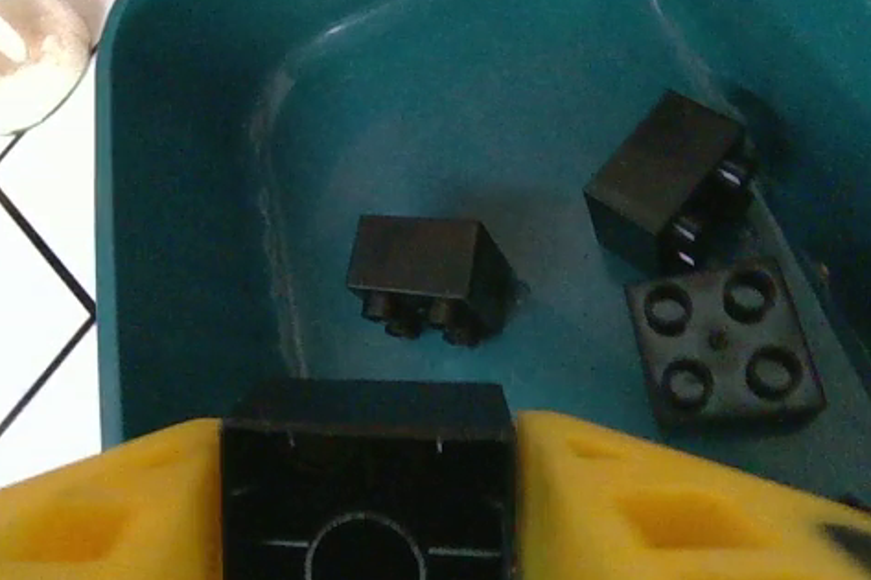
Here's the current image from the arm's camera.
Question: How big is the sideways gap from the hand to the teal tub near x=422, y=17, and which way?
Answer: Right: 2.0 centimeters.

Question: Is the teal tub near x=422, y=17 beyond where the jaws end up after a 20 centimeters advance along their pointing direction?
(A) No
(B) Yes
Answer: A

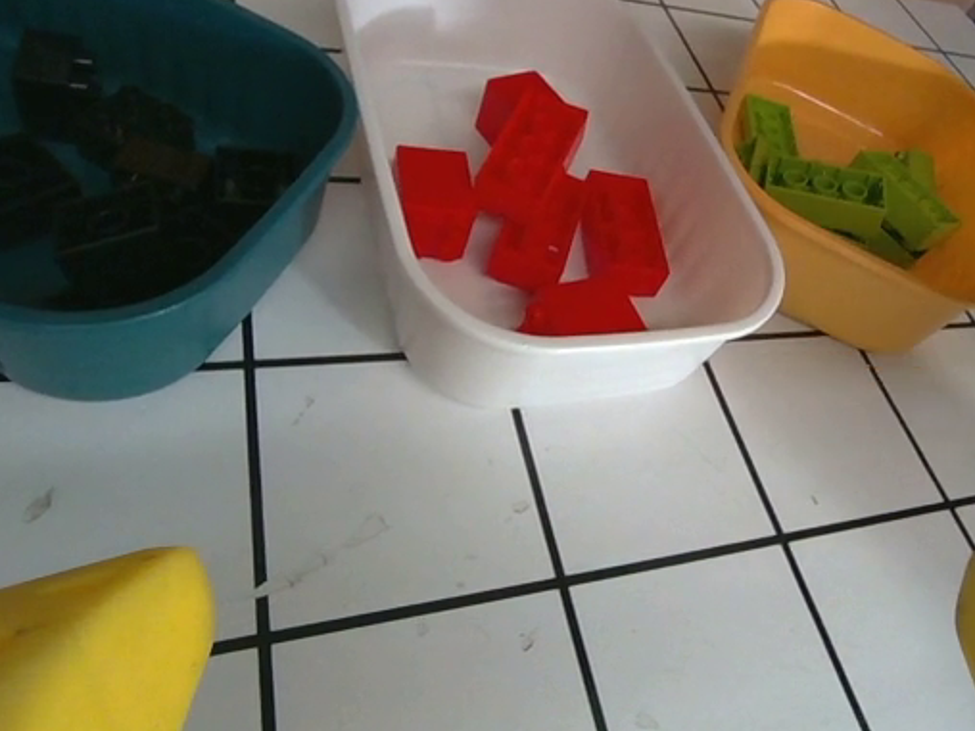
Question: How big is the sideways gap from the hand to the lime green studded plastic brick near x=918, y=217, and which way?
(A) left: 18.4 centimeters
(B) right: 18.4 centimeters
Answer: B

Question: Is the lime green studded plastic brick near x=918, y=217 beyond where the jaws end up after a 10 centimeters advance along their pointing direction?
(A) Yes
(B) No
Answer: A

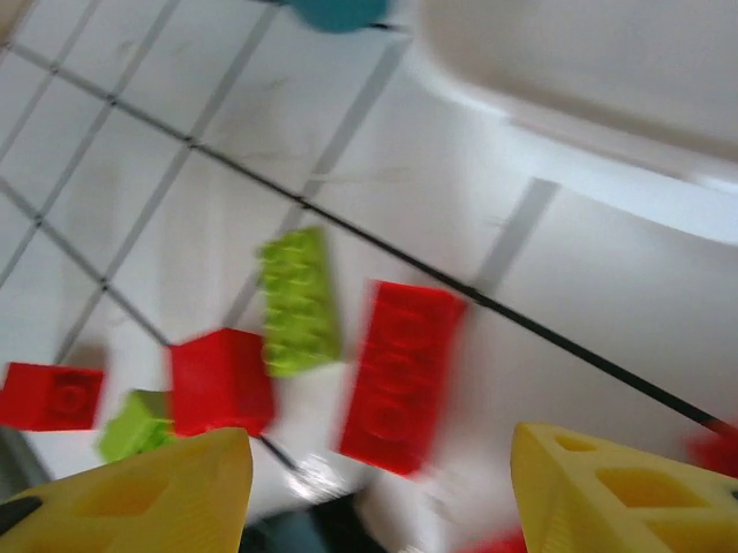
Question: How big is the sideways gap from the hand to the lime green lego near x=303, y=336, and which way?
(A) right: 3.0 centimeters
(B) left: 3.0 centimeters
Answer: B

Question: Is the lime green lego near x=303, y=336 beyond where the jaws end up after a 20 centimeters advance along their pointing direction?
(A) Yes
(B) No
Answer: B

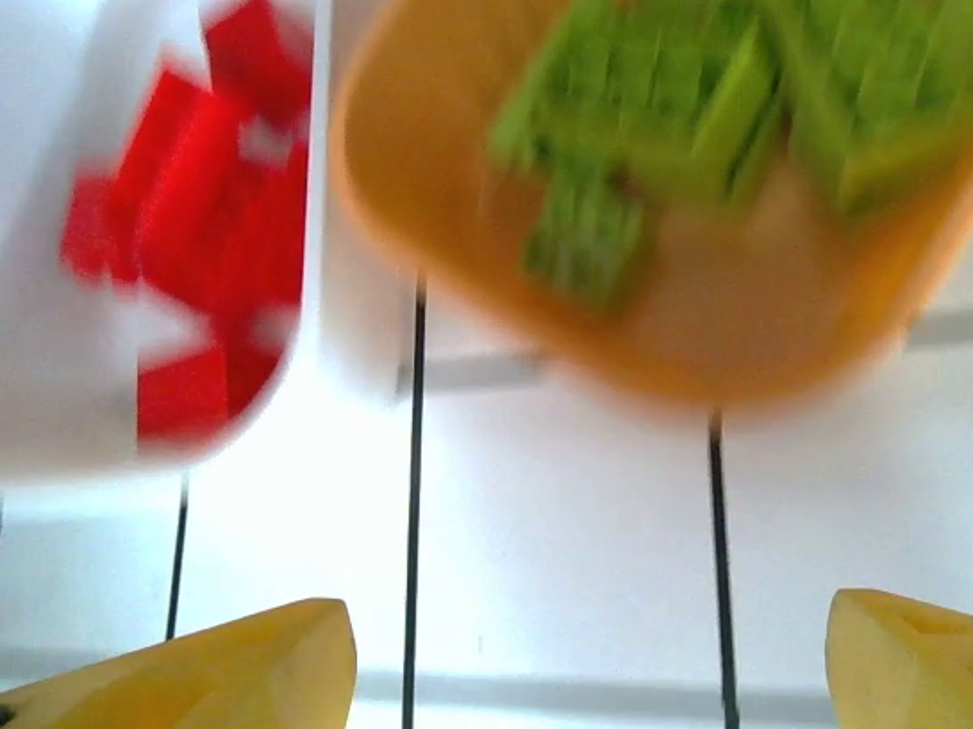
Question: How big is the sideways gap from the hand to the orange rounded plastic tub near x=756, y=310, and which way?
(A) right: 5.2 centimeters
(B) left: 5.2 centimeters
Answer: A

Question: Is the green lego near x=590, y=243 beyond where the jaws end up after a 20 centimeters advance along their pointing direction?
(A) No
(B) Yes
Answer: A

